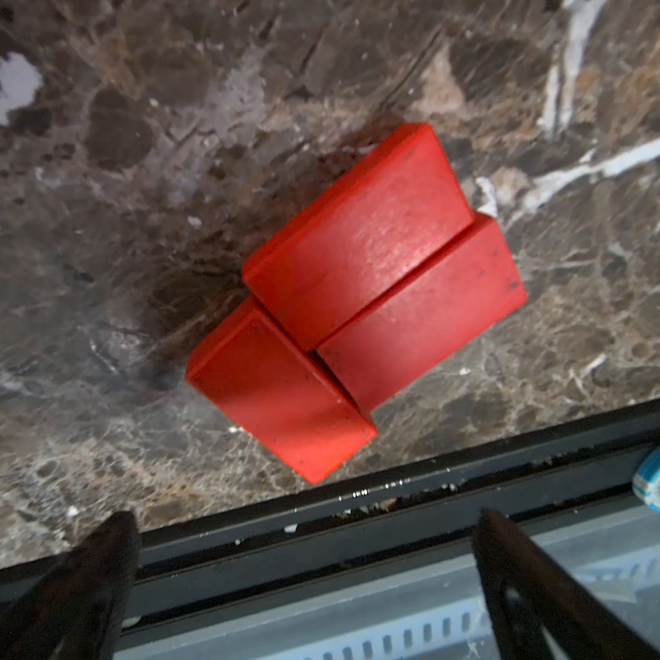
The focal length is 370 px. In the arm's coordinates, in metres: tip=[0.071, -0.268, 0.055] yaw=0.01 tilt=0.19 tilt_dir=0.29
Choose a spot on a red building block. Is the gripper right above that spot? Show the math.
Red building block: at (252, 372)
Spot straight below the gripper: (287, 447)
Error right in the picture ≈ -0.010 m
Error up in the picture ≈ 0.028 m
Picture right, in the arm's axes = (cos(yaw), sin(yaw)) = (cos(0.01), sin(0.01)) = (1.000, 0.010)
Picture up, in the arm's axes = (-sin(yaw), cos(yaw)) = (-0.010, 1.000)
Move = error right × picture right + error up × picture up = -0.010 × (1.000, 0.010) + 0.028 × (-0.010, 1.000) = (-0.010, 0.028) m
Goal = tip + move = (0.071, -0.268) + (-0.010, 0.028) = (0.061, -0.240) m
Length of the move = √((-0.010)² + 0.028²) = 0.030 m
Lined up (within 0.02 m)? 0.030 ≥ 0.02, so no
